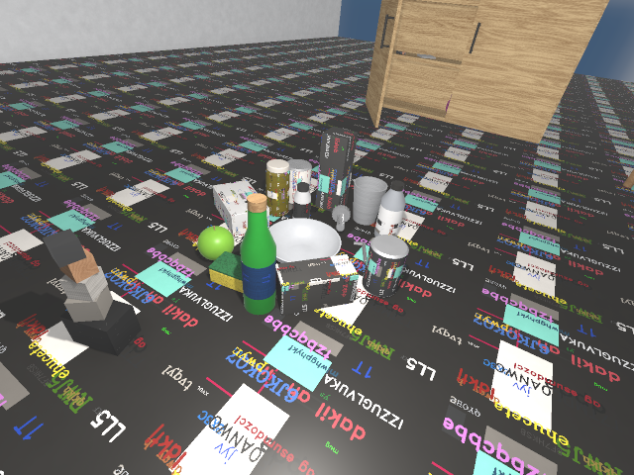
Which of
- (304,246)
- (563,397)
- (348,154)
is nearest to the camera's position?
(563,397)

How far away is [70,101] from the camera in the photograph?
151.2cm

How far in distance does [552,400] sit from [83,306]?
0.730 meters

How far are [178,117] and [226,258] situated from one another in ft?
3.478

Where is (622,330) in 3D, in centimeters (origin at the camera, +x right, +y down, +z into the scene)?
(60.7, 18.4, 65.9)

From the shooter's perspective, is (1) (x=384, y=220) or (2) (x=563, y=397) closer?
(2) (x=563, y=397)

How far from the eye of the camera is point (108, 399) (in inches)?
18.56

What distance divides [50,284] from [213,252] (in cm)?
30.5

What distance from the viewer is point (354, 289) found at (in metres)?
0.634

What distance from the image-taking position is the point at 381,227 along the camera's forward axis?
2.688 ft

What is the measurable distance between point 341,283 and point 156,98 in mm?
1554

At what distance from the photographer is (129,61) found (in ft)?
7.535

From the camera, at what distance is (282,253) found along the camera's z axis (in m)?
0.755

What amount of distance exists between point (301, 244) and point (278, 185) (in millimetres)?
161

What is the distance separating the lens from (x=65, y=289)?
0.469 meters

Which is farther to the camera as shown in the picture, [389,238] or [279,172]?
[279,172]

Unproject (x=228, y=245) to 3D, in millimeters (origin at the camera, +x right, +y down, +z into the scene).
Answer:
(-186, 18, 697)

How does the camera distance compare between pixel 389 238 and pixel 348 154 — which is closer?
pixel 389 238

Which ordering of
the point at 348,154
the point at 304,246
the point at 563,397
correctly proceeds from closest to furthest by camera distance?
the point at 563,397, the point at 304,246, the point at 348,154

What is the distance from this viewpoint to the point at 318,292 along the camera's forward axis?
60.9 cm

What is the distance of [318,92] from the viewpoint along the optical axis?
2.033m

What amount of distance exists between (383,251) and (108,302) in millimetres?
468

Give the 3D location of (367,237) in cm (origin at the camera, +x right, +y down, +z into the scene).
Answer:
(12.7, -0.1, 84.4)
